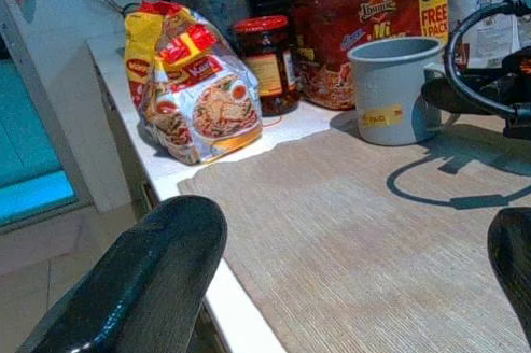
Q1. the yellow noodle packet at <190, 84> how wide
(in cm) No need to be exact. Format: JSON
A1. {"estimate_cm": 11}

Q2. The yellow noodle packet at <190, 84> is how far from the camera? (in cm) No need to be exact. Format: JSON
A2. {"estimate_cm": 41}

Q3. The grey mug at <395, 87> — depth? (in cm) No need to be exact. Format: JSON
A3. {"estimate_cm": 36}

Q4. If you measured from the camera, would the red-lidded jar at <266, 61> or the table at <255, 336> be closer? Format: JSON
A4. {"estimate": "table"}

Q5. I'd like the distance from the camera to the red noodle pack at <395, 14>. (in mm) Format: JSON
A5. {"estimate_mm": 485}

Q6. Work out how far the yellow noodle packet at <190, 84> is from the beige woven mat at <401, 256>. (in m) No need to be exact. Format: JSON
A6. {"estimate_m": 0.26}

